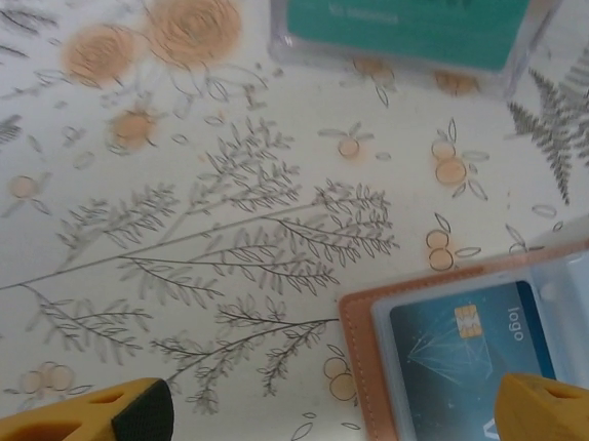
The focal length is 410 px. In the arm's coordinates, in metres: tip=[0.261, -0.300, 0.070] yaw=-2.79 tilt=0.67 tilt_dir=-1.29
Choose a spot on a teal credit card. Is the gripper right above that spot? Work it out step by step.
Teal credit card: pixel (462, 33)
Going straight down, the gripper lands at: (324, 375)
Error right in the picture ≈ 0.055 m
Error up in the picture ≈ 0.129 m
Picture right, in the arm's axes = (cos(yaw), sin(yaw)) = (cos(-2.79), sin(-2.79)) = (-0.939, -0.344)
Picture up, in the arm's axes = (-sin(yaw), cos(yaw)) = (0.344, -0.939)
Move = error right × picture right + error up × picture up = 0.055 × (-0.939, -0.344) + 0.129 × (0.344, -0.939) = (-0.007, -0.140) m
Goal = tip + move = (0.261, -0.300) + (-0.007, -0.140) = (0.254, -0.440) m
Length of the move = √((-0.007)² + (-0.140)²) = 0.140 m
Lined up (within 0.02 m)? 0.140 ≥ 0.02, so no
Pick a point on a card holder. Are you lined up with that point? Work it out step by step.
Card holder: pixel (573, 310)
Going straight down, the gripper lands at: (324, 375)
Error right in the picture ≈ 0.097 m
Error up in the picture ≈ 0.023 m
Picture right, in the arm's axes = (cos(yaw), sin(yaw)) = (cos(-2.79), sin(-2.79)) = (-0.939, -0.344)
Picture up, in the arm's axes = (-sin(yaw), cos(yaw)) = (0.344, -0.939)
Move = error right × picture right + error up × picture up = 0.097 × (-0.939, -0.344) + 0.023 × (0.344, -0.939) = (-0.083, -0.055) m
Goal = tip + move = (0.261, -0.300) + (-0.083, -0.055) = (0.178, -0.355) m
Length of the move = √((-0.083)² + (-0.055)²) = 0.100 m
Lined up (within 0.02 m)? 0.100 ≥ 0.02, so no
